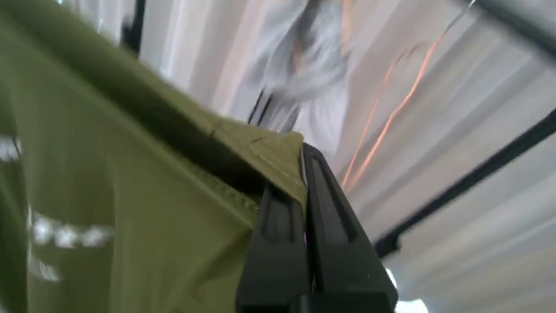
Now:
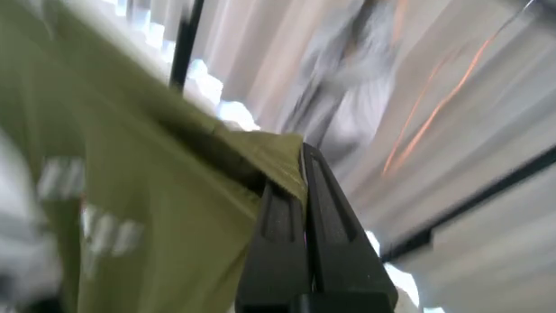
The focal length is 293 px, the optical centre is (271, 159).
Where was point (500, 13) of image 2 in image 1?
[449, 10]
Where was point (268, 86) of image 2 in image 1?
[229, 92]
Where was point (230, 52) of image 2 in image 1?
[187, 60]
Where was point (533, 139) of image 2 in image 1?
[487, 131]
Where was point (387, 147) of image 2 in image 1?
[352, 147]
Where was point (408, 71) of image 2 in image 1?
[366, 71]
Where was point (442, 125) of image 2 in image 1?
[403, 123]
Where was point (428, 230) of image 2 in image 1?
[395, 235]
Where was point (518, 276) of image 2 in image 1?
[485, 263]
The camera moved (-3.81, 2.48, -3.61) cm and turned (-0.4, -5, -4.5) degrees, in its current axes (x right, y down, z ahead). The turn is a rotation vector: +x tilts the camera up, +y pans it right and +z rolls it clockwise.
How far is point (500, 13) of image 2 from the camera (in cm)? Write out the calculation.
In image 1: (449, 10)
Lens distortion: small
Without the rotation = (449, 10) rotated by (0.4, 5, 4.5) degrees = (499, 14)
Parallax in x = 499 - 500 = -1 px, too small to triangulate
Estimated depth: about 81.6 cm
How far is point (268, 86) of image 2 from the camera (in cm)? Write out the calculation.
In image 1: (229, 92)
Lens distortion: small
Without the rotation = (229, 92) rotated by (0.4, 5, 4.5) degrees = (260, 88)
Parallax in x = 260 - 268 = -8 px, too small to triangulate
Estimated depth: about 148.3 cm
